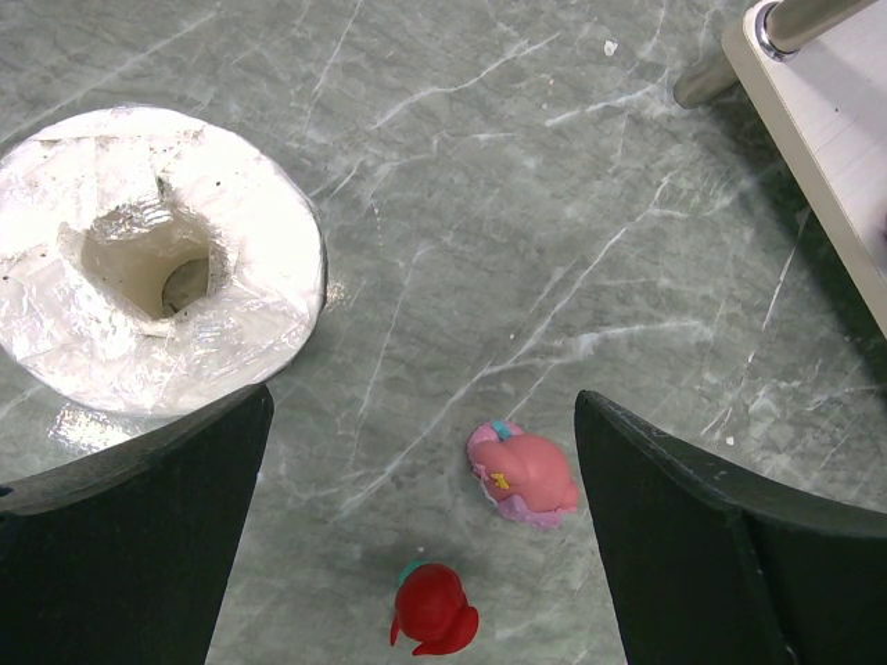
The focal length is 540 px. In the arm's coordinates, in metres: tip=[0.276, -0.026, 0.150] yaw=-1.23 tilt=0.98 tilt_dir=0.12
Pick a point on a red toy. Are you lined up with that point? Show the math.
Red toy: pixel (435, 615)
Where the gripper would land if it went straight down: (349, 386)
Gap right in the image ≈ 0.034 m
Gap up in the image ≈ -0.102 m
Image right, in the arm's axes = (cos(yaw), sin(yaw)) = (cos(-1.23), sin(-1.23)) = (0.334, -0.942)
Image up, in the arm's axes = (-sin(yaw), cos(yaw)) = (0.942, 0.334)
Move = gap right · image right + gap up · image up = 0.034 · (0.334, -0.942) + (-0.102) · (0.942, 0.334) = (-0.085, -0.066) m
New position = tip + move = (0.276, -0.026) + (-0.085, -0.066) = (0.191, -0.092) m
Length of the move = √((-0.085)² + (-0.066)²) = 0.108 m
Lined up (within 0.02 m)? 0.108 ≥ 0.02, so no
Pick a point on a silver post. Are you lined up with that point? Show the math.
Silver post: pixel (796, 21)
Where the gripper would land if it went straight down: (349, 386)
Gap right in the image ≈ 0.201 m
Gap up in the image ≈ 0.182 m
Image right, in the arm's axes = (cos(yaw), sin(yaw)) = (cos(-1.23), sin(-1.23)) = (0.334, -0.942)
Image up, in the arm's axes = (-sin(yaw), cos(yaw)) = (0.942, 0.334)
Move = gap right · image right + gap up · image up = 0.201 · (0.334, -0.942) + 0.182 · (0.942, 0.334) = (0.239, -0.129) m
New position = tip + move = (0.276, -0.026) + (0.239, -0.129) = (0.515, -0.155) m
Length of the move = √(0.239² + (-0.129)²) = 0.272 m
Lined up (within 0.02 m)? 0.272 ≥ 0.02, so no
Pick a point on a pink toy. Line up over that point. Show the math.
Pink toy: pixel (521, 470)
Where the gripper would land if it went straight down: (349, 386)
Gap right in the image ≈ 0.072 m
Gap up in the image ≈ -0.037 m
Image right, in the arm's axes = (cos(yaw), sin(yaw)) = (cos(-1.23), sin(-1.23)) = (0.334, -0.942)
Image up, in the arm's axes = (-sin(yaw), cos(yaw)) = (0.942, 0.334)
Move = gap right · image right + gap up · image up = 0.072 · (0.334, -0.942) + (-0.037) · (0.942, 0.334) = (-0.011, -0.080) m
New position = tip + move = (0.276, -0.026) + (-0.011, -0.080) = (0.265, -0.106) m
Length of the move = √((-0.011)² + (-0.080)²) = 0.081 m
Lined up before moving (within 0.02 m)? 0.081 ≥ 0.02, so no
